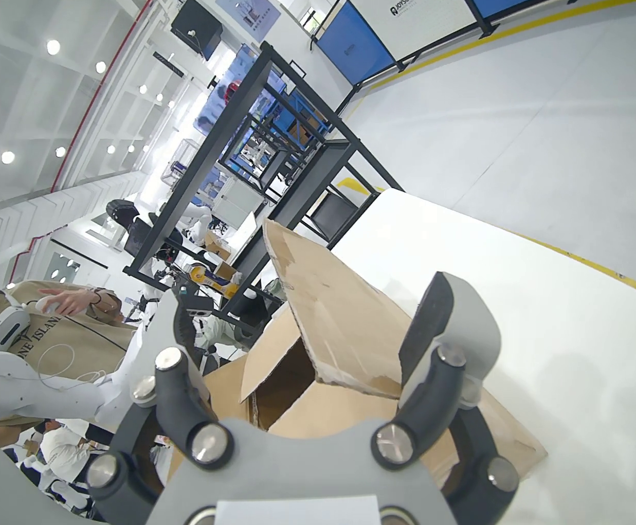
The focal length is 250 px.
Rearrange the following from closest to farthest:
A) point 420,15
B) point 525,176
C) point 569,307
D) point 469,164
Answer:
point 569,307 → point 525,176 → point 469,164 → point 420,15

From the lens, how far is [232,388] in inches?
15.03

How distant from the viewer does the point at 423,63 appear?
108.51 inches

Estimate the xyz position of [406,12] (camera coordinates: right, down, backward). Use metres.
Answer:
(0.918, -2.597, -2.409)

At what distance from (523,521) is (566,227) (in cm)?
105.9

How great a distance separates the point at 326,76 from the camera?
3830 mm

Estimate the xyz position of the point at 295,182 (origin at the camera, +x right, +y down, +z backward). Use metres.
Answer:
(-0.100, -0.331, -1.065)

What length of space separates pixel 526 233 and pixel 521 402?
100.3 centimetres

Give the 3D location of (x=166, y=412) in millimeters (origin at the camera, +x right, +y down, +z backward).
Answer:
(-40, 40, -63)

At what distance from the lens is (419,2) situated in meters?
2.21

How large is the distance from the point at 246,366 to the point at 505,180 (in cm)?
140.8

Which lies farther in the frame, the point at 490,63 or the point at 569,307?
the point at 490,63

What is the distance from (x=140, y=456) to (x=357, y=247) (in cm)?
61.2

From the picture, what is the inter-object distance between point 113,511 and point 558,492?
0.33 metres

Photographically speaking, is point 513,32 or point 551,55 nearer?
point 551,55

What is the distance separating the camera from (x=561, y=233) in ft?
2.88

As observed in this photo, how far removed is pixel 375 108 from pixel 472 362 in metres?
3.75

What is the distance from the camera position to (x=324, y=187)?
2.714 ft

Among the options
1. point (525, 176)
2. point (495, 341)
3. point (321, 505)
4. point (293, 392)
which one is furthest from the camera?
point (525, 176)

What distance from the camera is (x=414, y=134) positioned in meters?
2.05

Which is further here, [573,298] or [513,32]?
[513,32]

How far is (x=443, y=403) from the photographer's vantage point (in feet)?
0.20

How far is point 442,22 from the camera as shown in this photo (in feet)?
7.28
